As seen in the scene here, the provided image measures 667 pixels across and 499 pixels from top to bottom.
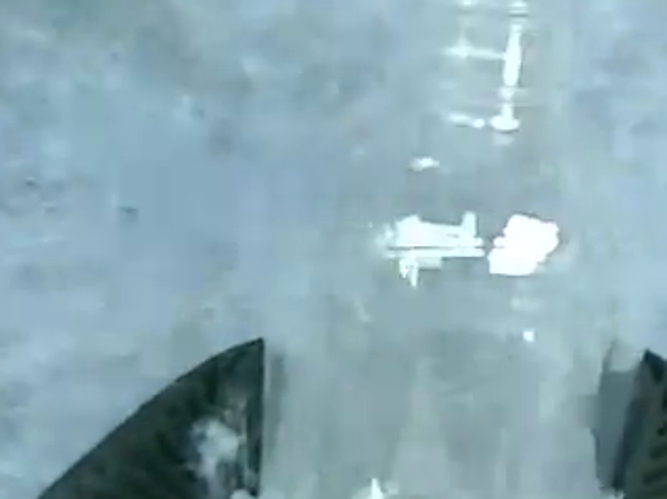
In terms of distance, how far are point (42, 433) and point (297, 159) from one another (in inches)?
2.58

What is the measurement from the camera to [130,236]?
142 mm

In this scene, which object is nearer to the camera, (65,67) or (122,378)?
(65,67)

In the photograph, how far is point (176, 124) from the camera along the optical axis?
13.3cm

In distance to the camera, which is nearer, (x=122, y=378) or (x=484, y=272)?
(x=484, y=272)

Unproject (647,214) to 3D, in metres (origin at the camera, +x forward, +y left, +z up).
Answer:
(0.132, -0.045, 0.005)

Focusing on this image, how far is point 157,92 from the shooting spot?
0.430 feet

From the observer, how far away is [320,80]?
0.128 metres

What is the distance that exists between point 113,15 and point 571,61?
0.202 feet

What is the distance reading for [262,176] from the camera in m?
0.135

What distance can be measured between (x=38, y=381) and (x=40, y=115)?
4.5 cm

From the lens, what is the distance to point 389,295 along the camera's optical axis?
135 mm

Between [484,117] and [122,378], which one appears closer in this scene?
[484,117]

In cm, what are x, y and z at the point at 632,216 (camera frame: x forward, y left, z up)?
(13.3, -4.3, 0.5)

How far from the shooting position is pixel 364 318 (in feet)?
0.449

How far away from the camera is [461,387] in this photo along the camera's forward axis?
0.140m

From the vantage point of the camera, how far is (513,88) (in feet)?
0.413

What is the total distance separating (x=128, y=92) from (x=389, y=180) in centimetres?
3.8

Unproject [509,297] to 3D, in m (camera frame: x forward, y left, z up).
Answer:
(0.133, -0.025, -0.007)

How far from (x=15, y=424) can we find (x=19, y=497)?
0.050ft

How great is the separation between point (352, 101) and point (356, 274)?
0.99 inches
